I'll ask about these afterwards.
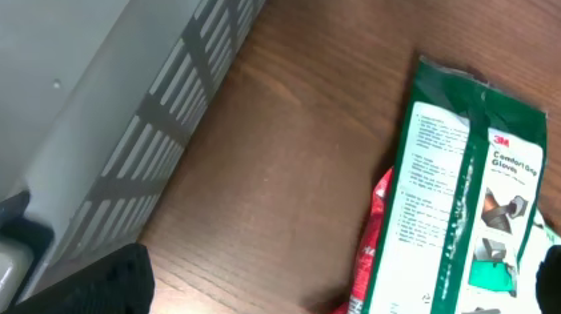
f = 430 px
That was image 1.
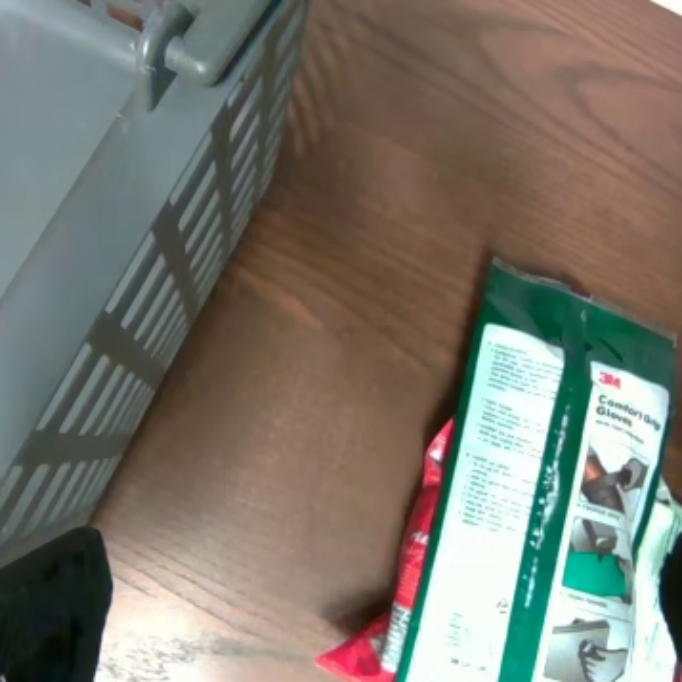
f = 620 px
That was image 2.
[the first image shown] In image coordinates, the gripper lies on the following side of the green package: left.
